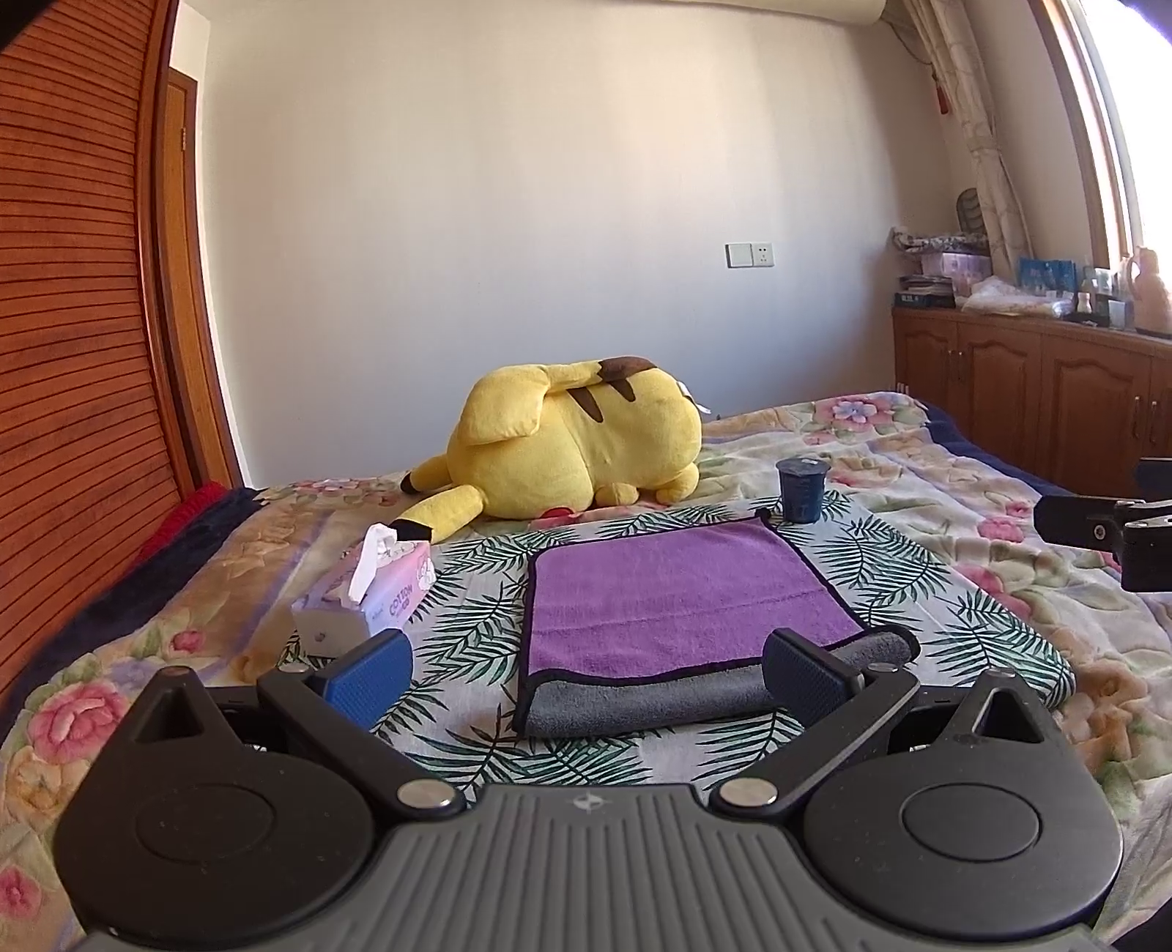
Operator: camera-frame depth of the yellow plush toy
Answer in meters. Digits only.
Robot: 0.790
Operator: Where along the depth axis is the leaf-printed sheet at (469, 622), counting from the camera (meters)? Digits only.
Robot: 0.508
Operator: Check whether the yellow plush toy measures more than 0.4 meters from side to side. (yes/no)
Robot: No
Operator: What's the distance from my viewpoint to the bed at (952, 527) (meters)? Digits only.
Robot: 0.609
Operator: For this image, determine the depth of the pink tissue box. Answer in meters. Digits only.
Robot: 0.467
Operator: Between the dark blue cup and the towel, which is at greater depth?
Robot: dark blue cup
